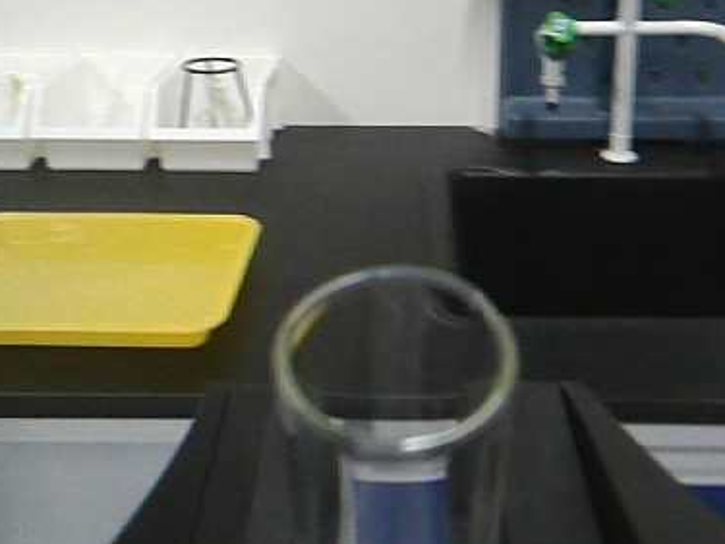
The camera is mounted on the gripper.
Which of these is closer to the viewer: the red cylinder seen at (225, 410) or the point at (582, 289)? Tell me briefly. I can't see the red cylinder here.
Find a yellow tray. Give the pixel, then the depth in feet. (64, 277), 3.4ft
